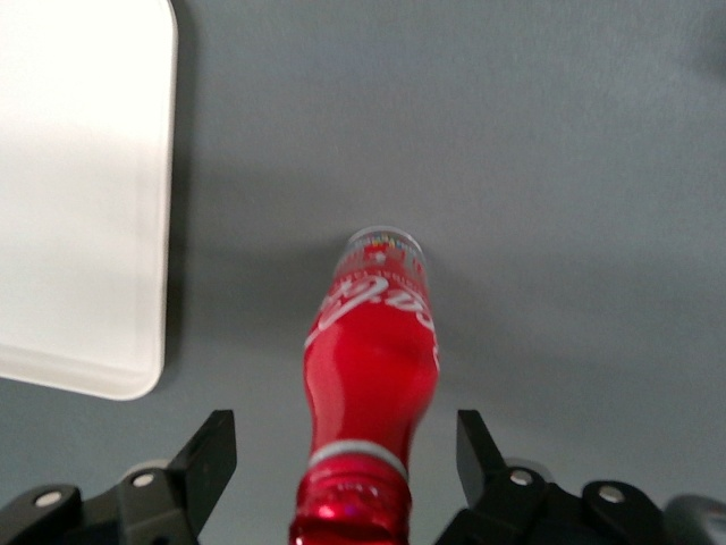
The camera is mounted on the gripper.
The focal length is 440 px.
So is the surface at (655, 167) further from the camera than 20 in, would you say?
No
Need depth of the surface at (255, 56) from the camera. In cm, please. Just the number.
23.2
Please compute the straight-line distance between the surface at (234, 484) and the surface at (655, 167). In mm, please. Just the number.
357
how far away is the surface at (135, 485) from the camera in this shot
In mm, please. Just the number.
100
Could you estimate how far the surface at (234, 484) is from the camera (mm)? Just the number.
335
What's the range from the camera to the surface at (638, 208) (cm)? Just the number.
25.0
